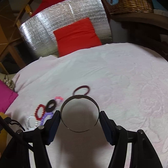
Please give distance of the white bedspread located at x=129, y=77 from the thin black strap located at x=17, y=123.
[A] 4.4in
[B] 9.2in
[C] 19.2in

[C]

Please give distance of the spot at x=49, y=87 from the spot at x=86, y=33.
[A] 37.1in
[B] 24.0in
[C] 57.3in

[B]

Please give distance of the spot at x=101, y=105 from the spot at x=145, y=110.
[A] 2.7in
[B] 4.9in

[B]

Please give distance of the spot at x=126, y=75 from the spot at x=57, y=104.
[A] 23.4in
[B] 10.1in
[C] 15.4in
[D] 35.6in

[B]

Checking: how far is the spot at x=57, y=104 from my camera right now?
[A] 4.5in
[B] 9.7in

[B]

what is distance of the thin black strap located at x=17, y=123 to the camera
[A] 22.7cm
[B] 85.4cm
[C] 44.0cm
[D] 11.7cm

[A]

